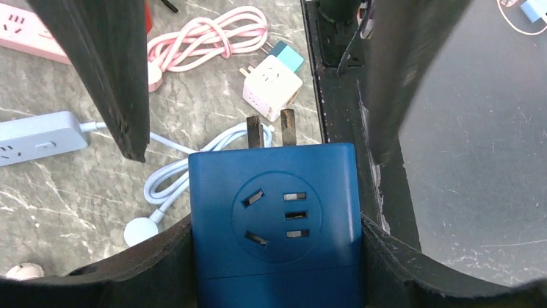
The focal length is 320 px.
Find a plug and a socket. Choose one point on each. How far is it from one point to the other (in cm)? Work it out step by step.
Plug: pixel (274, 84), depth ≈ 40.7 cm
Socket: pixel (34, 137), depth ≈ 34.3 cm
Difference in the image plane ≈ 26.9 cm
Depth difference = 40.7 - 34.3 = 6.4 cm
Straight-line distance = √(difference in the image plane² + depth difference²) = √(26.9² + 6.4²) = 27.7 cm
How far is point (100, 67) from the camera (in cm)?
9.3
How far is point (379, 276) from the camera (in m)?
0.097
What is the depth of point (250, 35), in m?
0.455
